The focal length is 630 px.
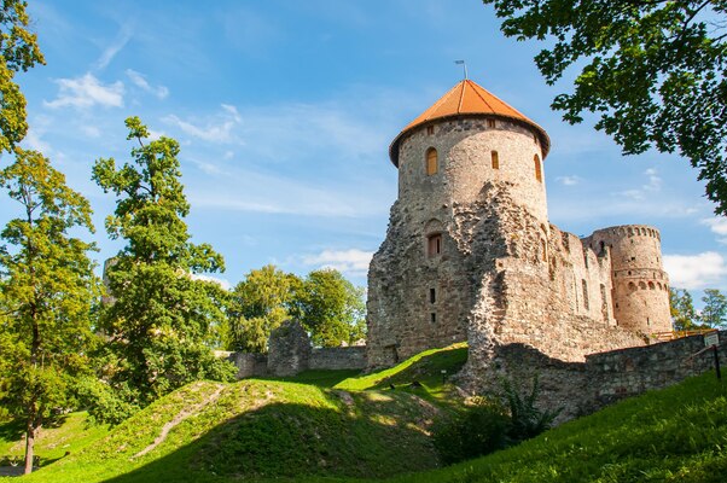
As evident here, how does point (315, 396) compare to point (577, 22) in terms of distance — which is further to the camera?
point (315, 396)

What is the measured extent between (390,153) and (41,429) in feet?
69.1

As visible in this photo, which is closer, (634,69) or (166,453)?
(634,69)

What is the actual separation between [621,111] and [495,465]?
236 inches

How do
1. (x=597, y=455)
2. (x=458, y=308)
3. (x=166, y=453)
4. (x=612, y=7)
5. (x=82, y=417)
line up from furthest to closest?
(x=82, y=417)
(x=458, y=308)
(x=166, y=453)
(x=612, y=7)
(x=597, y=455)

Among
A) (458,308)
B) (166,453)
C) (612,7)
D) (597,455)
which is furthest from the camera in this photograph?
(458,308)

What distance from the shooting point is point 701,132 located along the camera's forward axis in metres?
10.3

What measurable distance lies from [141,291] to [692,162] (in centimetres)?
1595

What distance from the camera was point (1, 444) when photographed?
27797 mm

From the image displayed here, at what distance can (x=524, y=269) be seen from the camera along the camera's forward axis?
22.5 m

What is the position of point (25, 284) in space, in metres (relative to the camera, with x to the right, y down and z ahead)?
(-10.02, 1.27, 18.64)

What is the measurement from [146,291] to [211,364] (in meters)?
3.18

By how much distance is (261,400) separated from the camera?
13.0 m

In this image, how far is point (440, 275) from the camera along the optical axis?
26560mm

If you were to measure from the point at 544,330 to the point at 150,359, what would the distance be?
524 inches

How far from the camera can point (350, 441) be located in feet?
42.7

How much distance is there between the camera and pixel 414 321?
2664 centimetres

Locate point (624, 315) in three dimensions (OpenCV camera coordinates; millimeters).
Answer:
(19606, 5570, 46824)

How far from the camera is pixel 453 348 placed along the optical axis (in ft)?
76.8

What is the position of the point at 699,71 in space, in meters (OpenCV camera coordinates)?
(5.28, -2.66, 9.80)

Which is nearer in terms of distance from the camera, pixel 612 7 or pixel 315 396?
pixel 612 7

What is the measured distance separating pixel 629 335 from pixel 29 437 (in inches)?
952

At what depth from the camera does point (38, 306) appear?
62.9ft
